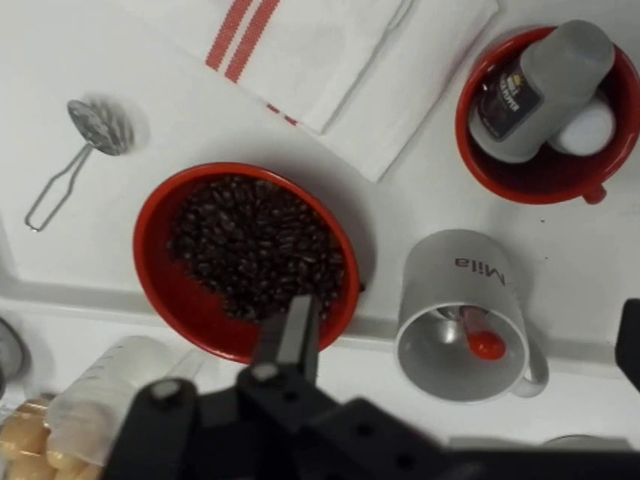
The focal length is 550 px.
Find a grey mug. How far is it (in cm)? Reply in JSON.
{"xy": [458, 275], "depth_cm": 34.8}
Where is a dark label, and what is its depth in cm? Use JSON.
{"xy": [510, 102], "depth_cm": 26.6}
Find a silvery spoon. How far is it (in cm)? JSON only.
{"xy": [93, 126], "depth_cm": 40.4}
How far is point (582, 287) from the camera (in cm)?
41.2
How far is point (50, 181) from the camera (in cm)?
44.2
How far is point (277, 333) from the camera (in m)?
0.138
